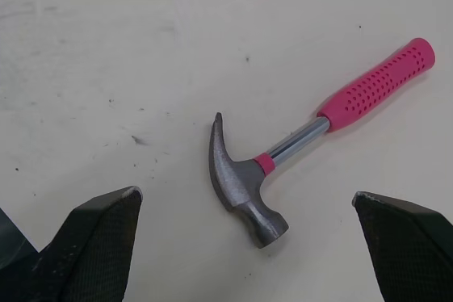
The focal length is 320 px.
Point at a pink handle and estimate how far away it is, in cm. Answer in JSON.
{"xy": [414, 59], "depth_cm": 20.9}
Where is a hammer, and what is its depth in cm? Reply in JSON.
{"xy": [236, 180], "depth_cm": 16.5}
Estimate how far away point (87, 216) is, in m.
0.072
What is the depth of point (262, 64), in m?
0.204
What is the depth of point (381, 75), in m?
0.202
